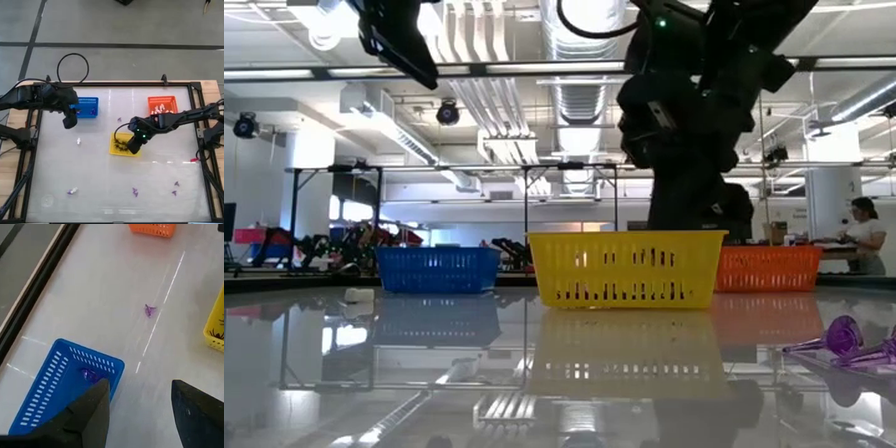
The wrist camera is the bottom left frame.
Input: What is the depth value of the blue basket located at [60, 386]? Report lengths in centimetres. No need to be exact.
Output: approx. 37 centimetres
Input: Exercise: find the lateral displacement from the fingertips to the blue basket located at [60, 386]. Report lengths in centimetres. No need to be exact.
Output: left by 11 centimetres
